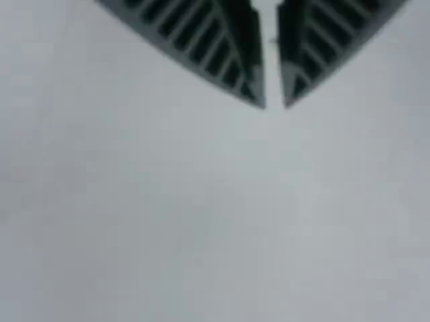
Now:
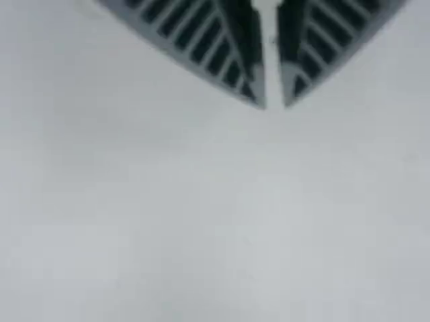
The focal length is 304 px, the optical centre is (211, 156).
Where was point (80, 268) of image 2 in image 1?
[111, 238]
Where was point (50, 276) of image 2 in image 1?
[89, 244]
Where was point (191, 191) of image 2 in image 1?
[192, 183]
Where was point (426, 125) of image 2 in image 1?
[381, 131]
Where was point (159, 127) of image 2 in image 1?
[167, 133]
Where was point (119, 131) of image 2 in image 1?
[137, 135]
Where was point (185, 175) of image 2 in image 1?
[187, 170]
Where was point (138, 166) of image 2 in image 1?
[152, 163]
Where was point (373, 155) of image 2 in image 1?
[336, 156]
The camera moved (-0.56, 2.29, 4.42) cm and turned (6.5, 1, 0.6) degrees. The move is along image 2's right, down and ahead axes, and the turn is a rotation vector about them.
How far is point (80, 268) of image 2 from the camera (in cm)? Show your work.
Match in image 1: (111, 238)
Lens distortion: small
Without the rotation = (111, 238) rotated by (-6.5, -1, -0.6) degrees = (102, 278)
Disparity in x = 102 - 80 = 22 px
Pixels from centre = 102 - 211 = -109 px
Depth = (focal length * move right - pixels from centre * move ahead) / disparity = (304 * (-0.56) - (-109) * 4.42) / 22 = (-170.24 - (-481.78)) / 22 = 311.54 / 22 = 14.2 cm
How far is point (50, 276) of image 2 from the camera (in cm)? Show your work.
Match in image 1: (89, 244)
Lens distortion: small
Without the rotation = (89, 244) rotated by (-6.5, -1, -0.6) degrees = (79, 285)
Disparity in x = 79 - 50 = 29 px
Pixels from centre = 79 - 211 = -132 px
Depth = (focal length * move right - pixels from centre * move ahead) / disparity = (304 * (-0.56) - (-132) * 4.42) / 29 = (-170.24 - (-583.44)) / 29 = 413.2 / 29 = 14.2 cm
